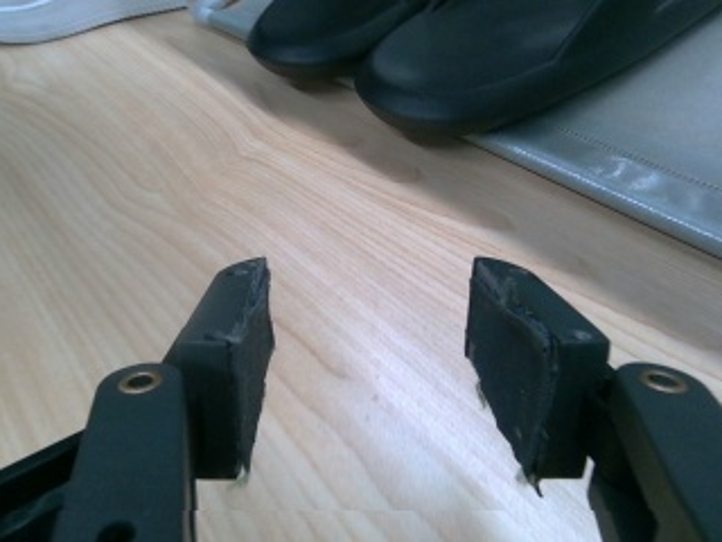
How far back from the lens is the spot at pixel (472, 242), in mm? Its depth is about 209 millimeters.
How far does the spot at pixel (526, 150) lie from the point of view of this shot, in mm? It's roughly 225 millimeters from the lens.
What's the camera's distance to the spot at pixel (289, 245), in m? Depth: 0.222 meters.
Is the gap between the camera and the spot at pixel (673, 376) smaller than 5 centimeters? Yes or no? No.
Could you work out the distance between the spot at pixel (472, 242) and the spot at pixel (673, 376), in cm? I'd say 14.0 centimeters.
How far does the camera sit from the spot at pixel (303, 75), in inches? I'd estimate 10.3 inches.
